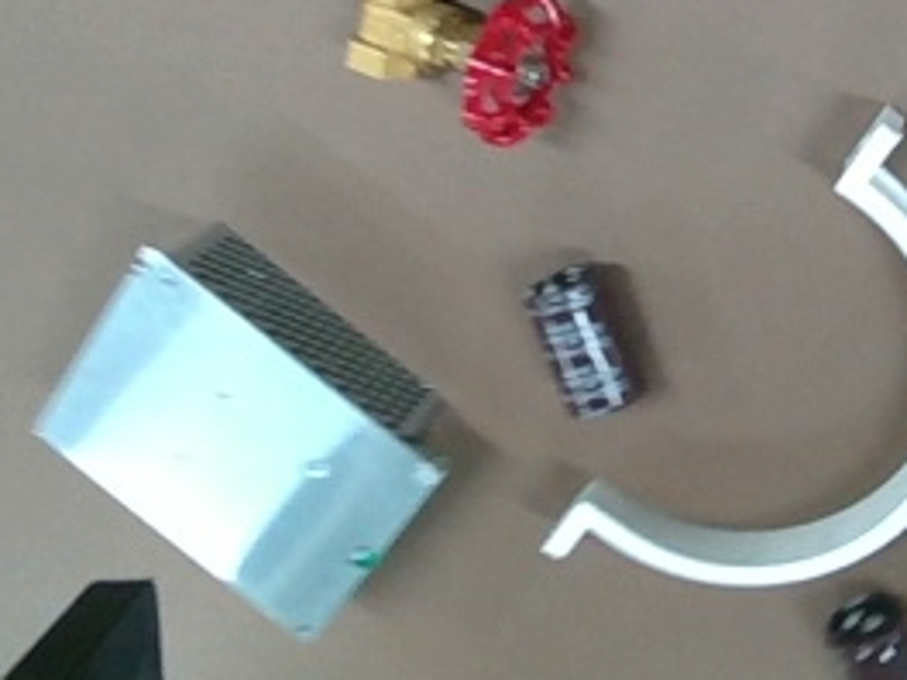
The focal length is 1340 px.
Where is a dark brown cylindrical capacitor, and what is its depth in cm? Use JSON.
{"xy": [575, 321], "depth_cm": 44.5}
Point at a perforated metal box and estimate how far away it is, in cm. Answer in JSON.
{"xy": [225, 400], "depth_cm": 47.1}
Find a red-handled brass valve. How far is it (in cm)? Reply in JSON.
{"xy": [413, 29], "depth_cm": 43.1}
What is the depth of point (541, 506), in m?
0.50
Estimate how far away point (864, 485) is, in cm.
46.8
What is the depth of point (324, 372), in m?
0.47
